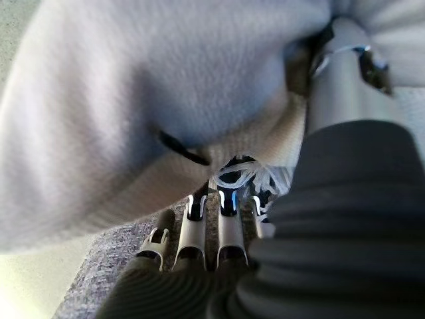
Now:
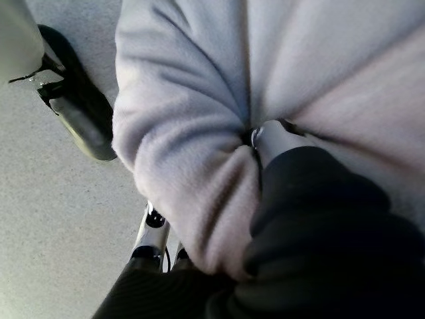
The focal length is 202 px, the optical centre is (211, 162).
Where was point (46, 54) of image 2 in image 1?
out of view
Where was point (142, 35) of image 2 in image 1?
out of view
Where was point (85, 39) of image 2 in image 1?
out of view
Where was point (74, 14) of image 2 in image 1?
out of view
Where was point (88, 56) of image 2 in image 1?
out of view
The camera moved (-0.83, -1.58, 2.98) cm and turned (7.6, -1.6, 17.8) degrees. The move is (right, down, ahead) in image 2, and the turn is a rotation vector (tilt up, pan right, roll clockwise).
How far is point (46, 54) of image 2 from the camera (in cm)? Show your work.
Match in image 1: out of view, so can't triangulate
Depth by eye ≈ 23.6 cm
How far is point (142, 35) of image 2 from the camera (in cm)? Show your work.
Match in image 1: out of view, so can't triangulate
Depth by eye ≈ 8.7 cm
